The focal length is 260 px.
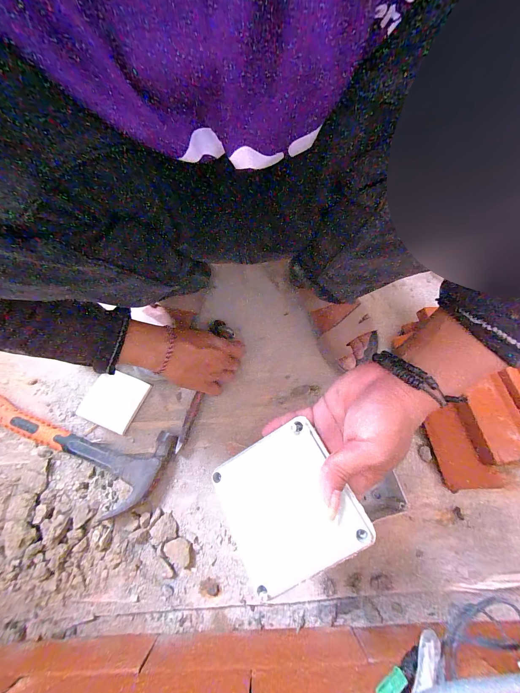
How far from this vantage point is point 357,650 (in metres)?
0.300

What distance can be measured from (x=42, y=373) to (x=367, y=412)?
1.723 feet

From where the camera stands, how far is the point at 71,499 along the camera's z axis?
36.6 cm

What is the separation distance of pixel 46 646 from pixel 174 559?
17.1 cm

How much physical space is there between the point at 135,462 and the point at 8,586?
0.192m

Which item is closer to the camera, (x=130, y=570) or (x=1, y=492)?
(x=130, y=570)

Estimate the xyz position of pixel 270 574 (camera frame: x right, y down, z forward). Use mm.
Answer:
(8, 175, 200)

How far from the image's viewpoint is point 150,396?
0.426 metres

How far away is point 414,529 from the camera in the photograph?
0.353 m

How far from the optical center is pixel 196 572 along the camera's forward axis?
334 millimetres

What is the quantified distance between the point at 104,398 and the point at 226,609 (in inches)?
13.16

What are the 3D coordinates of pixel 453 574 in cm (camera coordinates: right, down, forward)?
(24.3, 28.7, 32.8)

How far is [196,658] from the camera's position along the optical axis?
30.7 cm

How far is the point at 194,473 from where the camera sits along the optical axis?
0.383 meters

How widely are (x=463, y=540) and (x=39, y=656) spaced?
543mm

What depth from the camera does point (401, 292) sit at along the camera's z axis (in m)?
0.515

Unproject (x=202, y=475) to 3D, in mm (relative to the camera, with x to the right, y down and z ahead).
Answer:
(-84, 188, 381)

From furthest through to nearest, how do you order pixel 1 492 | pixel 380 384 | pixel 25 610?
1. pixel 1 492
2. pixel 25 610
3. pixel 380 384

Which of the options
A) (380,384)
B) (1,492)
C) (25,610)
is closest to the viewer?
(380,384)

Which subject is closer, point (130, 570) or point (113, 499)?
point (130, 570)

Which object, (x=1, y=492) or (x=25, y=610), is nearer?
(x=25, y=610)

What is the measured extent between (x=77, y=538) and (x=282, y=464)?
31.8 cm

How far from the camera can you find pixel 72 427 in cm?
40.9
